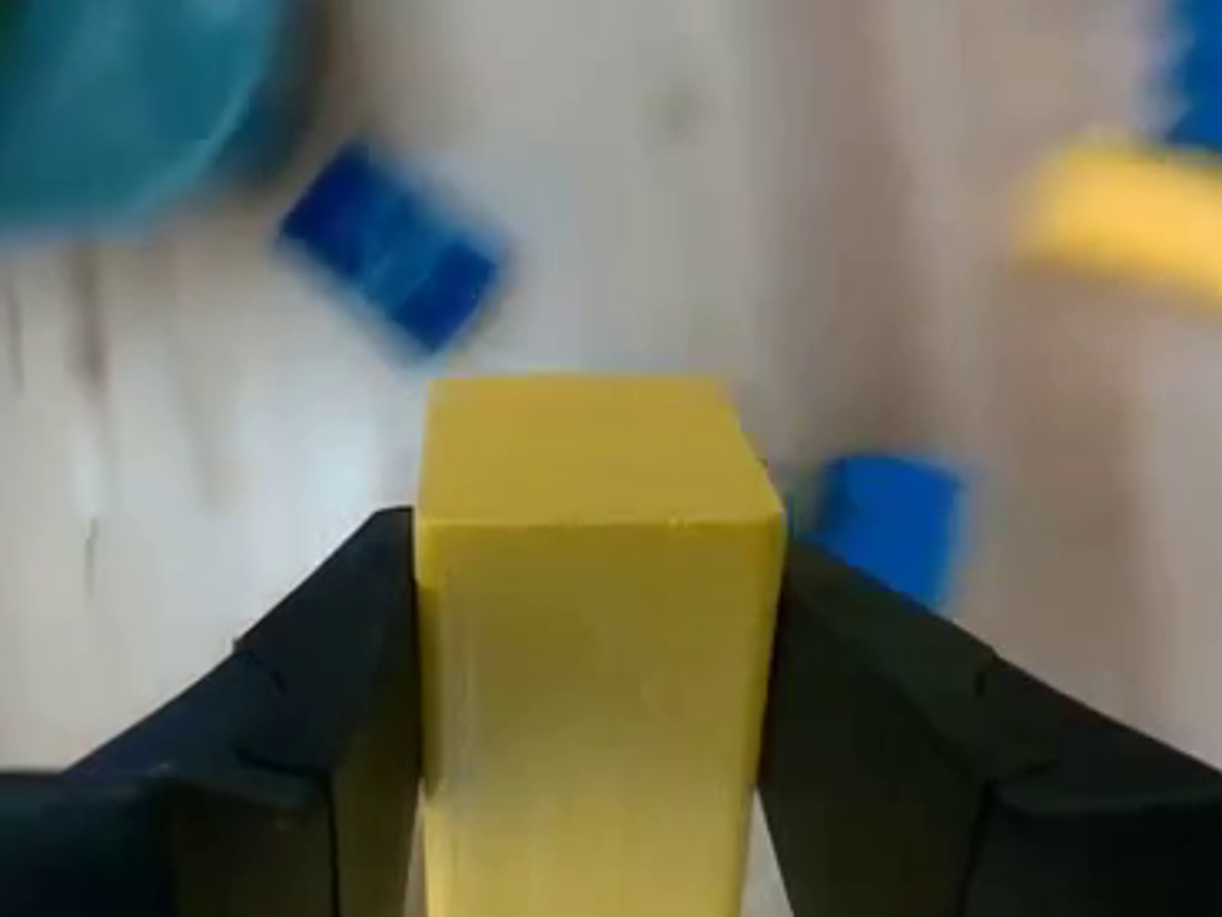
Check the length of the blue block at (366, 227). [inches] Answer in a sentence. Lengthwise, the blue block at (366, 227) comes in at around 2 inches.
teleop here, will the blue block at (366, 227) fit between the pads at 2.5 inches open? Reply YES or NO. YES
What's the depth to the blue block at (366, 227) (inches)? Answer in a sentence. From where the picture was taken, the blue block at (366, 227) is about 10 inches away.
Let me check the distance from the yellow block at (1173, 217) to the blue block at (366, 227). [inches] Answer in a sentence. The real-world distance between the yellow block at (1173, 217) and the blue block at (366, 227) is approximately 7 inches.
